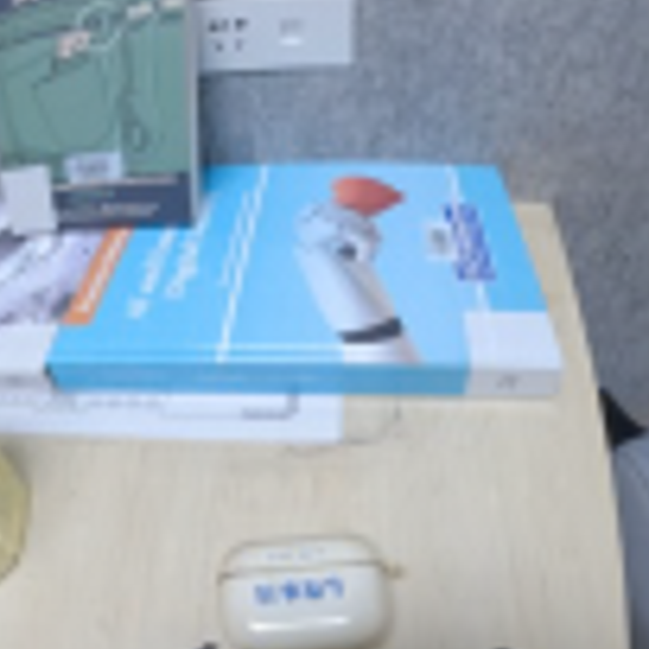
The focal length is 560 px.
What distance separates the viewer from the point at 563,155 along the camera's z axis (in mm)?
358

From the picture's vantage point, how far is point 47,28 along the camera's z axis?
270 mm

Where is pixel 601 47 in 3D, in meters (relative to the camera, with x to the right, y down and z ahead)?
(0.174, -0.187, 0.295)

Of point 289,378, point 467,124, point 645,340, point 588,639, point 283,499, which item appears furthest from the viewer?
point 645,340

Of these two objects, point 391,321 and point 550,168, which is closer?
point 391,321

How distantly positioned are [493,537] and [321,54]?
29.1cm

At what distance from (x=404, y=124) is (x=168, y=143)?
152 millimetres

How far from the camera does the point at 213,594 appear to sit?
0.653 feet

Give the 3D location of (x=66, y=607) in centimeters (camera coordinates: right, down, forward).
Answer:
(-11.0, 11.5, 19.3)

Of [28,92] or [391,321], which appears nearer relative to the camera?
[391,321]

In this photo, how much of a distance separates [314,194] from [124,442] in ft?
0.62

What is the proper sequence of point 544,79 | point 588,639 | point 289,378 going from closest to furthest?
point 588,639 < point 289,378 < point 544,79

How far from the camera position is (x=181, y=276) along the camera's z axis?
0.30m

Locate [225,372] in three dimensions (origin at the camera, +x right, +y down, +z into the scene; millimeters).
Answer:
(-46, 22, 257)

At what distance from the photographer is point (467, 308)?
0.27 m

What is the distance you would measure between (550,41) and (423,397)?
0.24 meters

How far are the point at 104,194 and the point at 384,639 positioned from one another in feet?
0.96

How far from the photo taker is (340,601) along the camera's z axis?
17.4cm

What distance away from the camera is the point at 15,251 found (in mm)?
333

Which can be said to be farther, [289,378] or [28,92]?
[28,92]

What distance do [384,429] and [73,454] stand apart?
0.498ft

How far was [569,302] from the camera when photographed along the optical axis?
1.010 feet

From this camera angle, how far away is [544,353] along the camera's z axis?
0.817 ft
